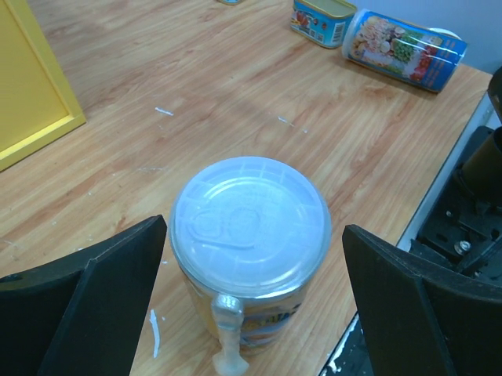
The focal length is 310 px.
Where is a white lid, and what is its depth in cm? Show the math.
Pixel: (249, 229)
Edges: (173, 207), (328, 246)
Size in the image = √((328 − 173)² + (246 − 207)²) = 160 px
Physical size ≈ 6.4 cm
Distance from the camera = focal length × physical size / size in the image = 310 × 6.4 / 160 = 12.4 cm
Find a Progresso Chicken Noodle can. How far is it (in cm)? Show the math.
Pixel: (422, 56)
Edges: (348, 29), (456, 67)
Size in the image = √((456 − 348)² + (67 − 29)²) = 114 px
Physical size ≈ 14.3 cm
Distance from the camera = focal length × physical size / size in the image = 310 × 14.3 / 114 = 38.9 cm
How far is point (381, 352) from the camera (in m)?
0.104
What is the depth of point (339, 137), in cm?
35.7
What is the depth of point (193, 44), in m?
0.460
